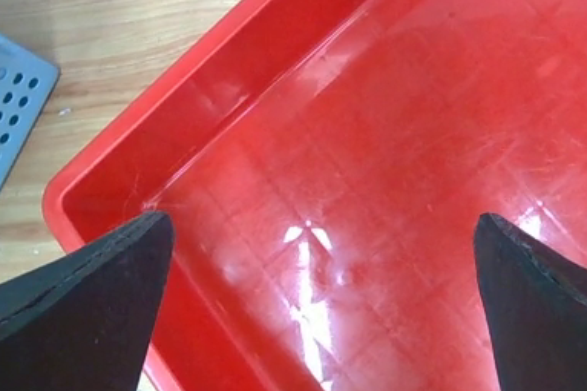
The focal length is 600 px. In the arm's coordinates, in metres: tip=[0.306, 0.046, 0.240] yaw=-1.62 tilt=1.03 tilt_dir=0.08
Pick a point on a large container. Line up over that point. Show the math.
Large container: at (563, 26)
Spot straight below the gripper: (413, 235)
Offset right in the picture ≈ 0.093 m
Offset up in the picture ≈ 0.124 m
Picture right, in the arm's axes = (cos(yaw), sin(yaw)) = (cos(-1.62), sin(-1.62)) = (-0.049, -0.999)
Picture up, in the arm's axes = (-sin(yaw), cos(yaw)) = (0.999, -0.049)
Move = offset right × picture right + offset up × picture up = 0.093 × (-0.049, -0.999) + 0.124 × (0.999, -0.049) = (0.119, -0.099) m
Target = tip + move = (0.306, 0.046) + (0.119, -0.099) = (0.425, -0.053) m
Length of the move = √(0.119² + (-0.099)²) = 0.155 m
Lined up already (within 0.02 m)? 0.155 ≥ 0.02, so no
